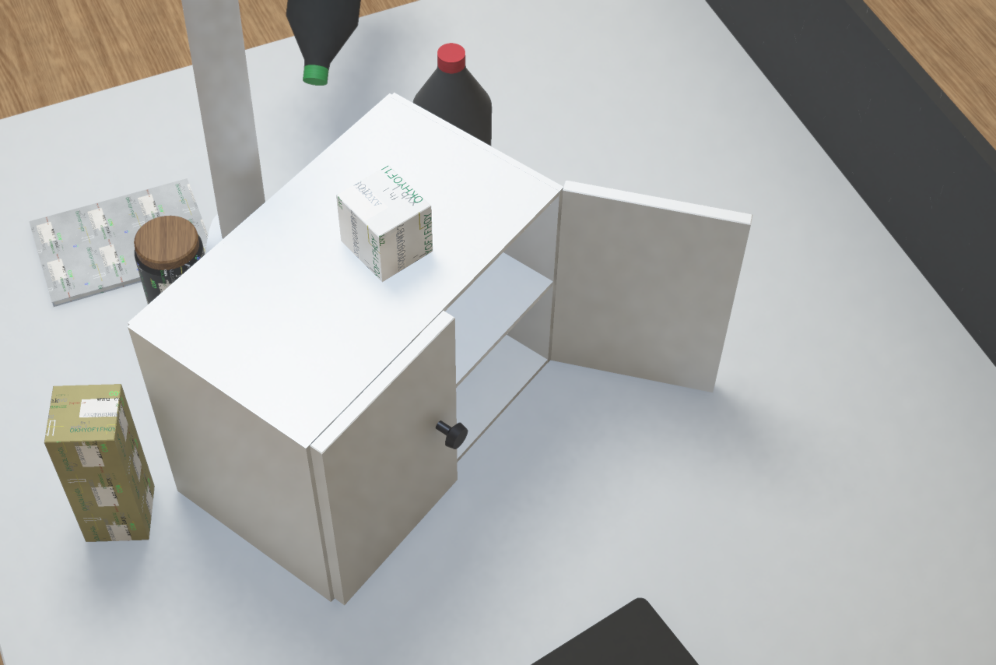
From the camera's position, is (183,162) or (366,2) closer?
(183,162)

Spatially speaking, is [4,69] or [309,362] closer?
[309,362]

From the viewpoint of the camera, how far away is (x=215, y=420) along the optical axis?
140.1 centimetres

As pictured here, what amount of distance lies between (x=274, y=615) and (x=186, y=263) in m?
0.403

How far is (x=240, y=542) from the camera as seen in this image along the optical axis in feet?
5.186

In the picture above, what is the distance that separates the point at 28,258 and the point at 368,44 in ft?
1.797

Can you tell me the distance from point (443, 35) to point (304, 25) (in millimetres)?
317

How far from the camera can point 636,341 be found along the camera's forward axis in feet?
5.445

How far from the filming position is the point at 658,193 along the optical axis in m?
1.888

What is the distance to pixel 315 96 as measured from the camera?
1.983m

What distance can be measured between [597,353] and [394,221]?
401 millimetres

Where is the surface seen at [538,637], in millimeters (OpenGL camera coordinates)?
(41, -310, -1520)

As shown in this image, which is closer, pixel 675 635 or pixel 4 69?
pixel 675 635

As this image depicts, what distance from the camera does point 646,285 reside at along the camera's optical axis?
5.183ft

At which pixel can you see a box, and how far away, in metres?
(385, 223), 1.375 metres

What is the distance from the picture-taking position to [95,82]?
3.090 m

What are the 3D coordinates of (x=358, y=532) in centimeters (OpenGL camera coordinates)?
(-13.7, -19.5, -146.5)

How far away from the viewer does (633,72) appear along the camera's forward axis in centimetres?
202.0
